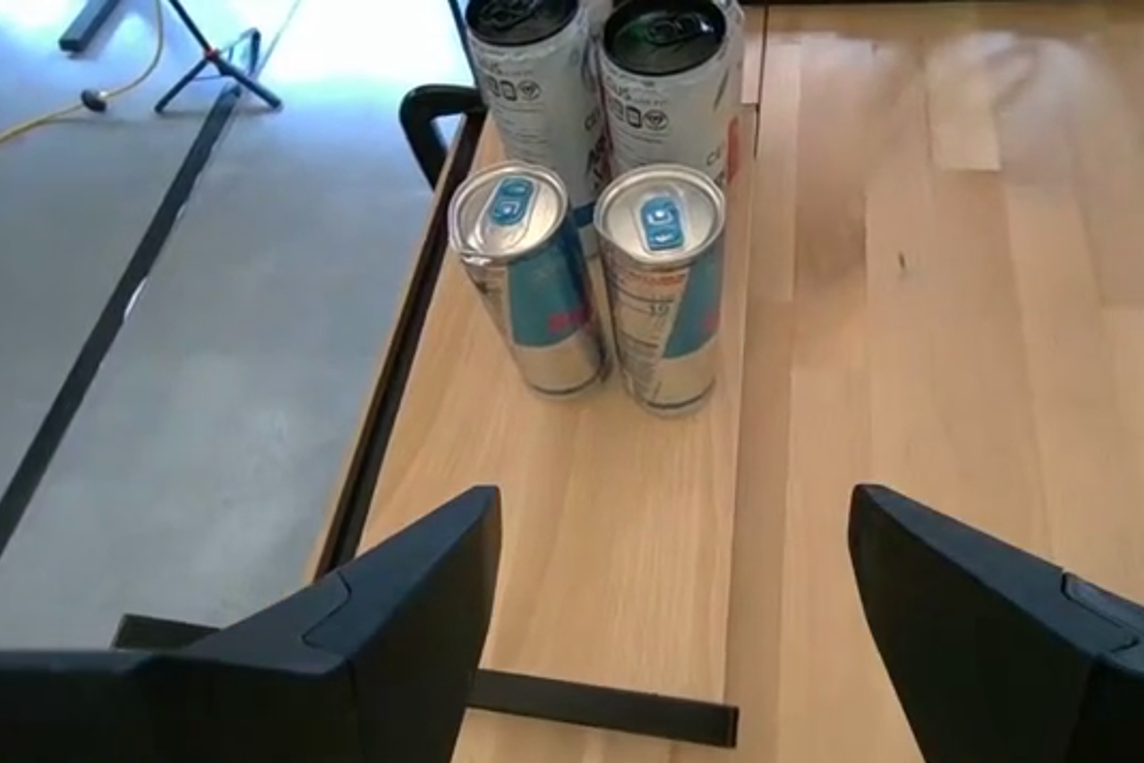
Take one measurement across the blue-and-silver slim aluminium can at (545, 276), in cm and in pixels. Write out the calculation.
True span ≈ 4.9 cm
Edge pixels: (481, 295), (586, 265)
Span in the image = sqrt((586 - 481)^2 + (295 - 265)^2) = 109 px
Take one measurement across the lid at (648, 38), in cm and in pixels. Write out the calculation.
True span ≈ 5.1 cm
Edge pixels: (605, 38), (723, 38)
Span in the image = 723 - 605 = 118 px
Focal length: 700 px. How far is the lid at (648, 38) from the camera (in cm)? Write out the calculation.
Depth = focal length * true span / span in the image = 700 * 5.1 / 118 = 30.3 cm
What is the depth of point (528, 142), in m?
0.35
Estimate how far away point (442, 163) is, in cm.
59.8
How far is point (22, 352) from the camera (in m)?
1.66
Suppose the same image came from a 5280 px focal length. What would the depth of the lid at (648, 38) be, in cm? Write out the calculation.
Depth = focal length * true span / span in the image = 5280 * 5.1 / 118 = 228.2 cm
